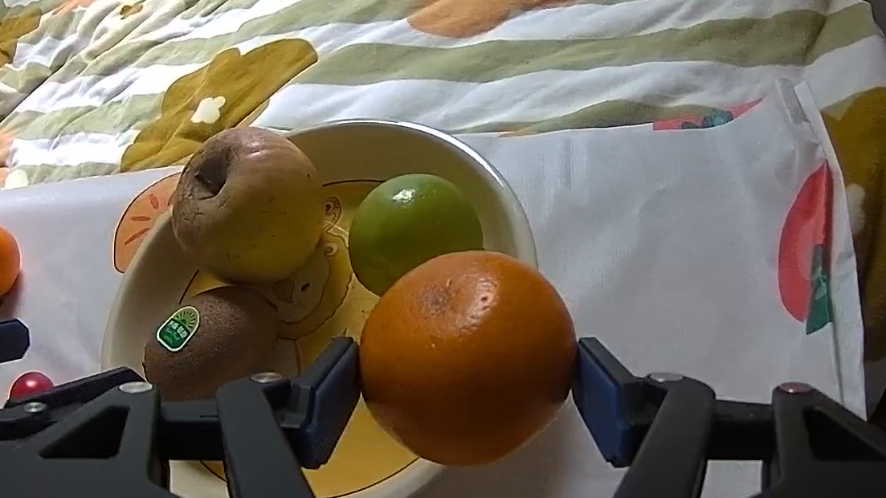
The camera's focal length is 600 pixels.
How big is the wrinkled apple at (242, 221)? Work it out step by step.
Physical span ≈ 7.0 cm
Edges: (215, 277), (285, 137)
Apparent span = sqrt((285 - 215)^2 + (277 - 137)^2) = 157 px
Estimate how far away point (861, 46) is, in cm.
50.2
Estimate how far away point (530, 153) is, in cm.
30.9
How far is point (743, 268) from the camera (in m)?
0.235
